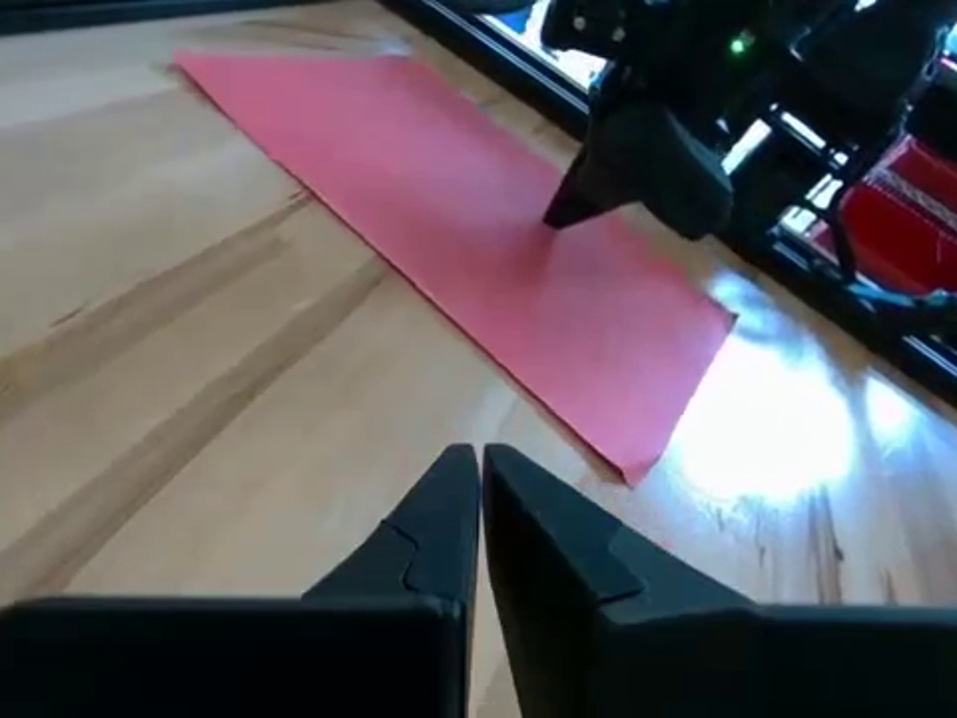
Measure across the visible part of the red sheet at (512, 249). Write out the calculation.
True size ≈ 29.9 cm
Edges: (295, 57), (685, 402)
Size in the image = sqrt((685 - 295)^2 + (402 - 57)^2) = 521 px
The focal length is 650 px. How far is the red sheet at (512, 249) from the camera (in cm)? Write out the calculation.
Depth = focal length * true size / size in the image = 650 * 29.9 / 521 = 37.3 cm
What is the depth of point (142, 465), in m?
0.176
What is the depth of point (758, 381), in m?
0.384
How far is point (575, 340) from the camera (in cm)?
32.0
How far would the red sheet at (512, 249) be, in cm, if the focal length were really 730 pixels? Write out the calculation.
Depth = focal length * true size / size in the image = 730 * 29.9 / 521 = 41.9 cm
